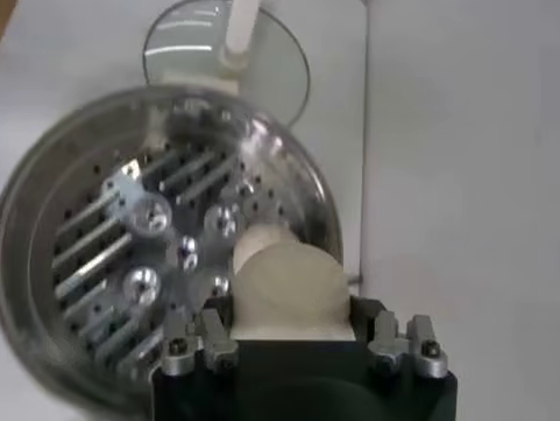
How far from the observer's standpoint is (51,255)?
0.358 m

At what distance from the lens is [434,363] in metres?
0.150

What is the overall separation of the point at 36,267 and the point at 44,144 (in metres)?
0.116

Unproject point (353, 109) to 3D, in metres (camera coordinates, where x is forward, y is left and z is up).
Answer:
(0.708, -0.133, 0.184)

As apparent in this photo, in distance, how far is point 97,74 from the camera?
0.597 meters

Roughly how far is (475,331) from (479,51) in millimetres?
366

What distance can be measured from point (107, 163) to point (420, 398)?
36.5 centimetres

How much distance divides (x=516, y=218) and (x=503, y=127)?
116mm

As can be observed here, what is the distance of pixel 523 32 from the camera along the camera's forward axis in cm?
48.7

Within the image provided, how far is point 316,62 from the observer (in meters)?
0.717

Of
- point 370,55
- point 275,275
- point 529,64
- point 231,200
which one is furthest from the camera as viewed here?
point 370,55

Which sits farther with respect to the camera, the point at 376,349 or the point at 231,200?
the point at 231,200

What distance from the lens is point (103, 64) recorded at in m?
0.606

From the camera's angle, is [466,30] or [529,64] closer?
[529,64]

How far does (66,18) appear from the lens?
0.616m

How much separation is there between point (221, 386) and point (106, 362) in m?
0.261

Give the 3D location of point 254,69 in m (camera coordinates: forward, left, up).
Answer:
(0.674, 0.045, 0.245)

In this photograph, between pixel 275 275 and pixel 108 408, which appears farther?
pixel 108 408

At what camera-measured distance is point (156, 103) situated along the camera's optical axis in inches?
14.77

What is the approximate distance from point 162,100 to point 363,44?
52.7cm

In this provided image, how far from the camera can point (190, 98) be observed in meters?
0.377

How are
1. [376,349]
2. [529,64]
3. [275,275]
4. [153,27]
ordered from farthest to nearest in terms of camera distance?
[153,27]
[529,64]
[275,275]
[376,349]

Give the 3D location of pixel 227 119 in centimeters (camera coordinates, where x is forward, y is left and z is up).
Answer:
(40.5, 5.5, 9.5)
